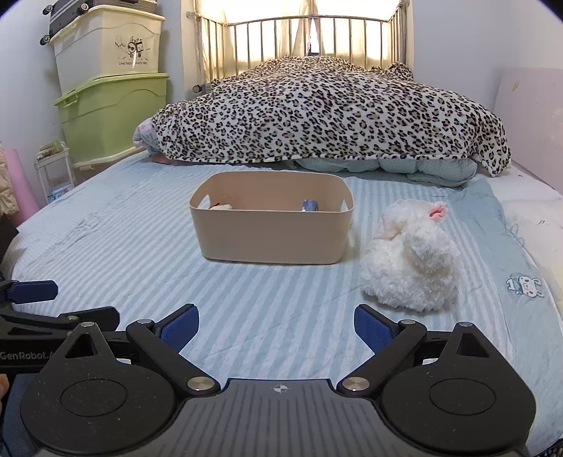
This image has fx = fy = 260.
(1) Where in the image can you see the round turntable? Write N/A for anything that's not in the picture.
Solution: N/A
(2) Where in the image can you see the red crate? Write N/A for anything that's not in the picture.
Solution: N/A
(3) Point to the green lidded plastic crate, then give the depth in millimeters. Write N/A for anything that's not in the picture.
Solution: 113,116, 1053 millimetres
(4) Looking at this photo, would you say the spot at 363,91 is nearer to the camera than the spot at 384,250?
Solution: No.
